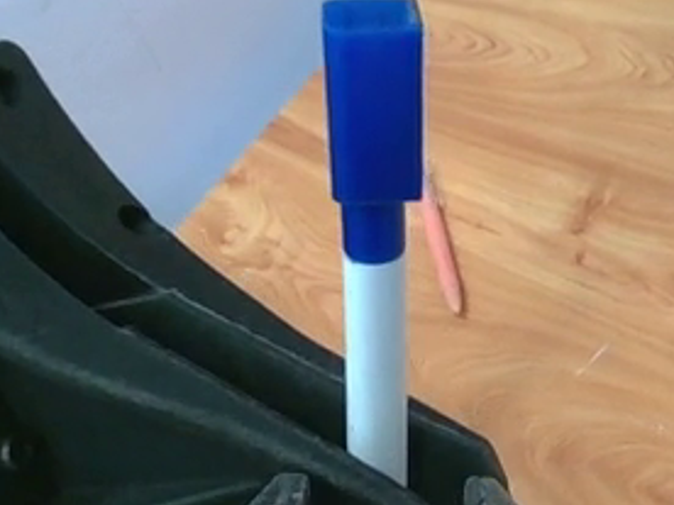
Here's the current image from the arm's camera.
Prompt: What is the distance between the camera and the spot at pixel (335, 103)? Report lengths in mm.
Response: 118 millimetres or so.

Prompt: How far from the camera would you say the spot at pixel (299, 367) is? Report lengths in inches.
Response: Its depth is about 6.2 inches.

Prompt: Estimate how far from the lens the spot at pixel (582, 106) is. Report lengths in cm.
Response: It's about 56.9 centimetres away.

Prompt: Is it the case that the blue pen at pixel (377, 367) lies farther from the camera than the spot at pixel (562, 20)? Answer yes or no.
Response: no

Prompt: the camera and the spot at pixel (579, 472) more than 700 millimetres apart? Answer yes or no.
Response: no

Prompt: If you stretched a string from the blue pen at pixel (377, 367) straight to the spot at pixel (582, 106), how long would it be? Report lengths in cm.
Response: About 46.3 centimetres, straight-line.

